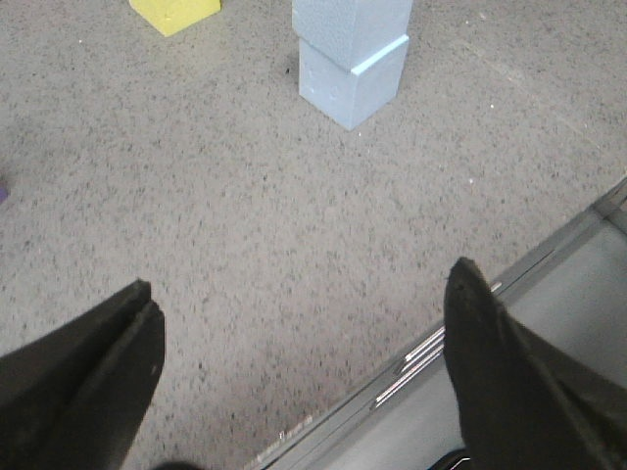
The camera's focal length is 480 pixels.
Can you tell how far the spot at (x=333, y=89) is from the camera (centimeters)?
36.6 cm
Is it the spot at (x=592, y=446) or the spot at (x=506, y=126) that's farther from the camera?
the spot at (x=506, y=126)
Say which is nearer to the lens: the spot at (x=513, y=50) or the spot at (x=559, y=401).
the spot at (x=559, y=401)
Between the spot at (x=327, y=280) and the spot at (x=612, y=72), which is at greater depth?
the spot at (x=612, y=72)
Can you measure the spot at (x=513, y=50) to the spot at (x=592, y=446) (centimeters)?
44.4 cm
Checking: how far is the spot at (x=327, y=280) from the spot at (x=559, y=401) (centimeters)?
25.1 cm
